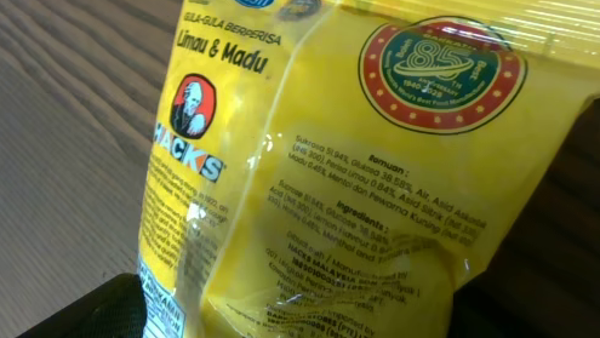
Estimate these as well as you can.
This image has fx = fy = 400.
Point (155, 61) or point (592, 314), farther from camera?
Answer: Point (155, 61)
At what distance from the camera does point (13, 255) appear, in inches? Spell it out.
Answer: Eight inches
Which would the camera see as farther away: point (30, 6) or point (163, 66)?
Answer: Point (30, 6)
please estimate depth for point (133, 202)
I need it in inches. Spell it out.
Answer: Six inches
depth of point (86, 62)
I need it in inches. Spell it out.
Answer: Seven inches
